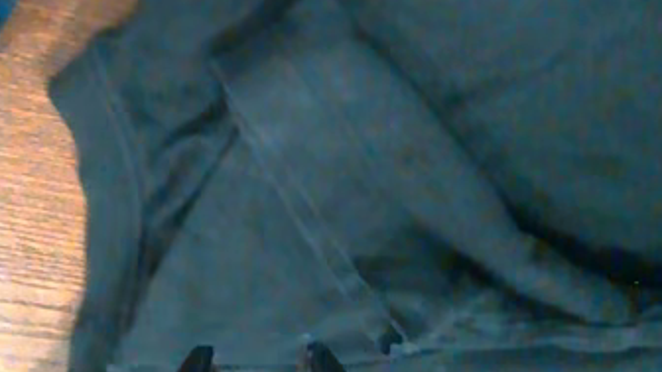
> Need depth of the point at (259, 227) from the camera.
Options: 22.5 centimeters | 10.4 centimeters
22.5 centimeters
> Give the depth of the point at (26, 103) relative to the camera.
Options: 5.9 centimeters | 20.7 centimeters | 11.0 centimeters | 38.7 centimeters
20.7 centimeters
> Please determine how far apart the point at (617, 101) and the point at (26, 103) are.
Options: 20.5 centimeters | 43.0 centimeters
20.5 centimeters
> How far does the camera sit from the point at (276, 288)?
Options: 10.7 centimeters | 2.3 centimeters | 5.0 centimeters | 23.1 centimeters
23.1 centimeters
